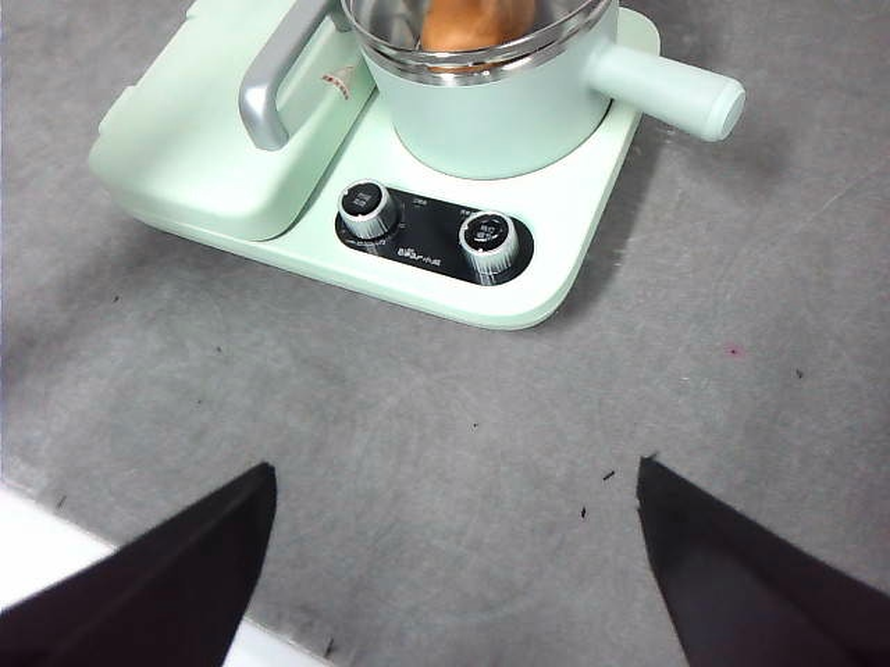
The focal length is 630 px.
**Give the straight-line distance between the orange-brown potato at (466, 21) and the tool tip. Reply in plain English.**
31.0 centimetres away.

